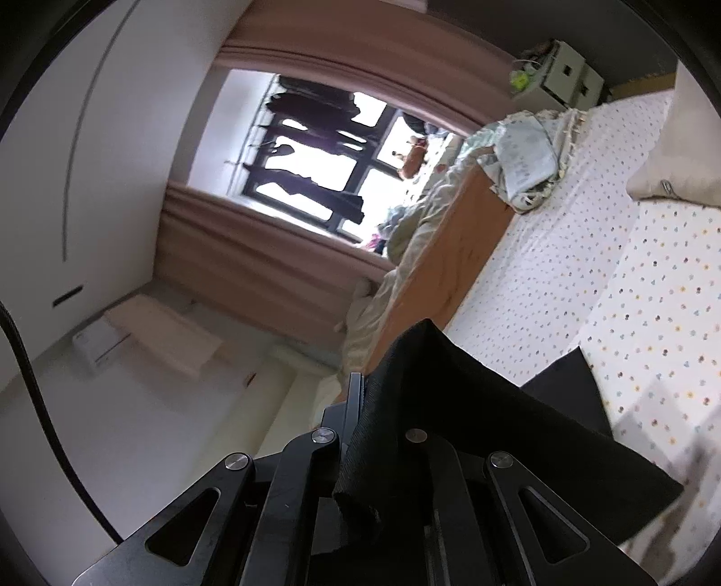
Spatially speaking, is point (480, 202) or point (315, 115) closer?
point (480, 202)

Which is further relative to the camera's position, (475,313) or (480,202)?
(480,202)

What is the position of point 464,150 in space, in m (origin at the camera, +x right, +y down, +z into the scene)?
(0.425, -0.678, 0.990)

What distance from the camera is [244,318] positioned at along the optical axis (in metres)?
2.006

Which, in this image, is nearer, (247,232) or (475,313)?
(475,313)

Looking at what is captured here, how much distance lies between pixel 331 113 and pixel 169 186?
1316 mm

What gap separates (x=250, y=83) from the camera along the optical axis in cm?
158.1

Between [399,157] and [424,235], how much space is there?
1630 millimetres

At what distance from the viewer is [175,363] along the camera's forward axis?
1.361m

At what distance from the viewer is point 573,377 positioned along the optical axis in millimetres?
286

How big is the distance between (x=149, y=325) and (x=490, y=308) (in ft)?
6.399

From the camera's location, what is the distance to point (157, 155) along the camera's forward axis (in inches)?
49.44

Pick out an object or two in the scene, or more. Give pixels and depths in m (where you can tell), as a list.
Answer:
- dotted sheet (563, 271): 0.402 m
- beige pillow (676, 158)

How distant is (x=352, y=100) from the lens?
160.6 cm

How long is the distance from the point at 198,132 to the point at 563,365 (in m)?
2.314

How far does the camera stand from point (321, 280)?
181.2 centimetres

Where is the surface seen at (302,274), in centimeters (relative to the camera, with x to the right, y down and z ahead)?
(-41.3, -23.8, 180.6)

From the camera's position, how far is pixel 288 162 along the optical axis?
216.5cm
